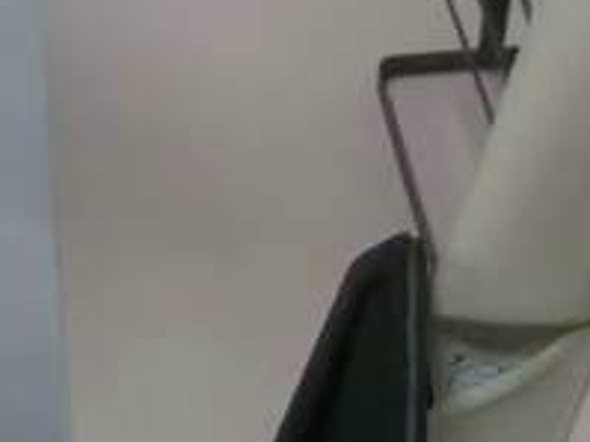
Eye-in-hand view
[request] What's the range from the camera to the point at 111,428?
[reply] 35.5 cm
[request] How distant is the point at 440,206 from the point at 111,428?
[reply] 15.9 cm
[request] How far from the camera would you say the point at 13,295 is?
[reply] 138.7 cm
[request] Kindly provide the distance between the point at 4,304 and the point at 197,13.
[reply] 98.5 cm
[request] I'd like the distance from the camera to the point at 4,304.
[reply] 138.1 cm
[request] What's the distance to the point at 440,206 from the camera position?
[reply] 40.9 cm
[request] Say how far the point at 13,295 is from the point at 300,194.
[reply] 104.8 cm
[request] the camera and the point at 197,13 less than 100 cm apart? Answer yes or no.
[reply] Yes
